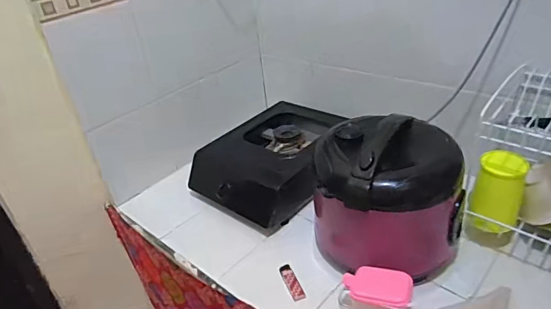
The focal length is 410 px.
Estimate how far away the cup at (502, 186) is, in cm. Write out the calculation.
Opposite edges: (508, 150), (487, 232)
Physical span ≈ 15.5 cm
Span in pixels = sqrt((508 - 487)^2 + (232 - 150)^2) = 85 px
Depth = focal length * physical span / span in pixels = 410 * 15.5 / 85 = 74.8 cm
